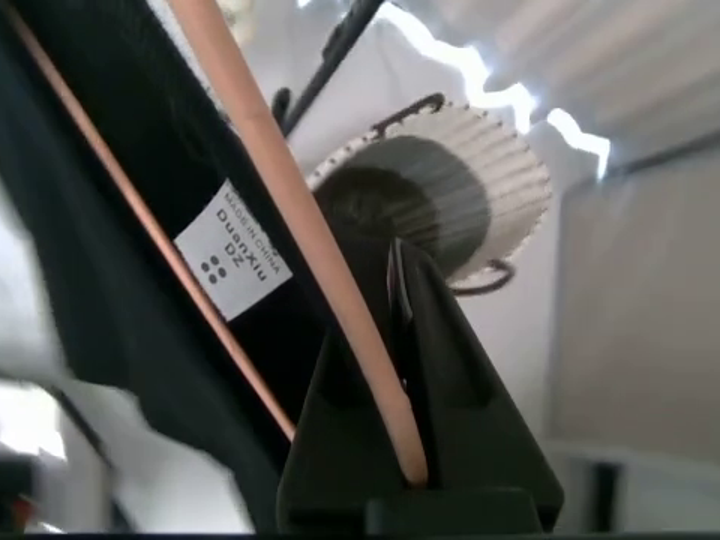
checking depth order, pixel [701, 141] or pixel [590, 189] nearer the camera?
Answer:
Pixel [701, 141].
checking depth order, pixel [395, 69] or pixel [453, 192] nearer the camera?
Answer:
Pixel [453, 192].
